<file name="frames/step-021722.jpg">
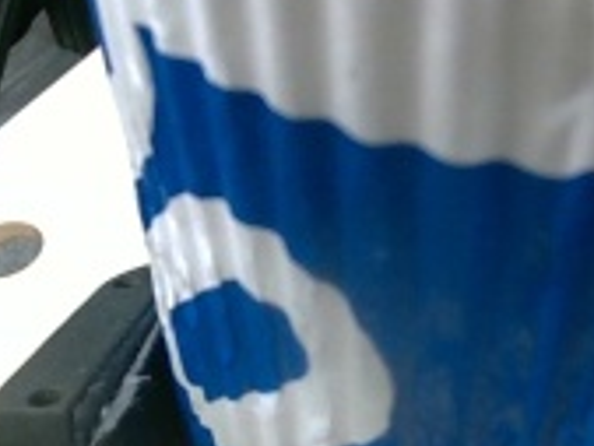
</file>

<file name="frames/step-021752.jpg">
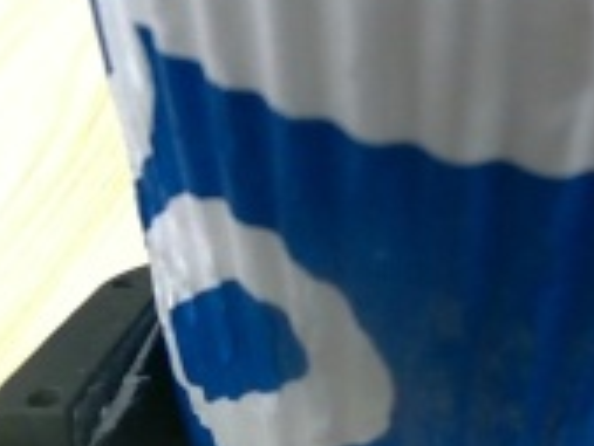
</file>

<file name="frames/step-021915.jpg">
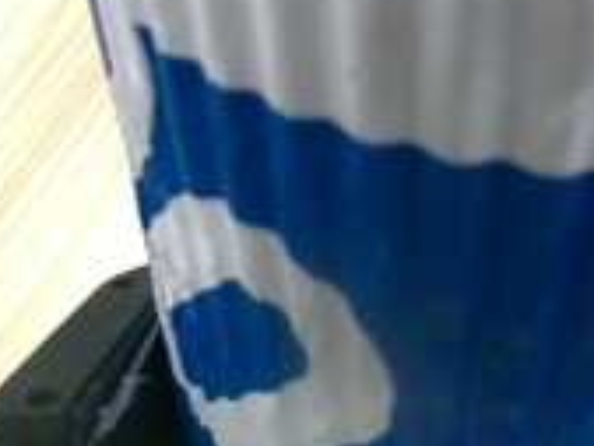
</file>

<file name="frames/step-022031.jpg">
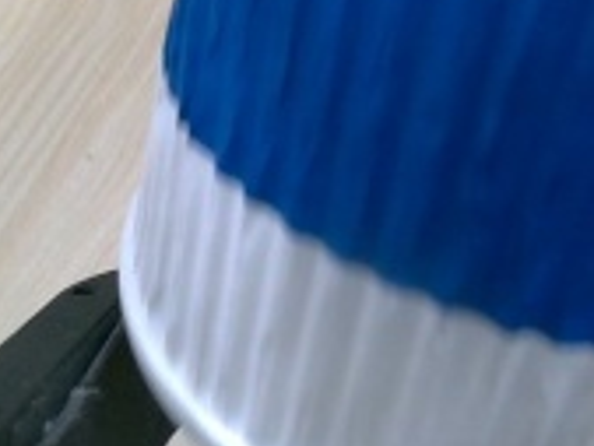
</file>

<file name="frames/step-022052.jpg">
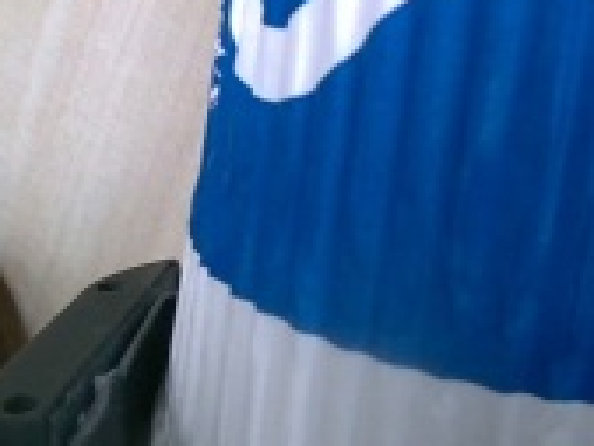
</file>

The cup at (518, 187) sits 5.0 cm from the camera.
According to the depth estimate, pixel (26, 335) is 18.4 cm from the camera.
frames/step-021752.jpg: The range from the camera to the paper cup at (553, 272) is 4.4 cm.
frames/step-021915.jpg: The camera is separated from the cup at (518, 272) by 4.4 cm.
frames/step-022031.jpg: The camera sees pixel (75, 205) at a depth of 24.1 cm.
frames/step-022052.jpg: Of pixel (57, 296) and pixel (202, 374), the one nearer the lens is pixel (202, 374).
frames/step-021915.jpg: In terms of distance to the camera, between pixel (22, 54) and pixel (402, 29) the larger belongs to pixel (22, 54).
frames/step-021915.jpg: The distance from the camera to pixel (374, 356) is 5.2 cm.
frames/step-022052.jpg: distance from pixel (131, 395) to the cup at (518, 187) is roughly 4.8 cm
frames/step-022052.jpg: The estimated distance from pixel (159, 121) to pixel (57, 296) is 4.8 cm.
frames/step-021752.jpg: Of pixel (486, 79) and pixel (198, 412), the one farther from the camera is pixel (198, 412).
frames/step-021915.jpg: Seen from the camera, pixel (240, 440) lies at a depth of 6.5 cm.
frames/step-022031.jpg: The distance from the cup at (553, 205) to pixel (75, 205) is 21.0 cm.
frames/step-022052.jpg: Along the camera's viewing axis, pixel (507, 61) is 4.9 cm out.
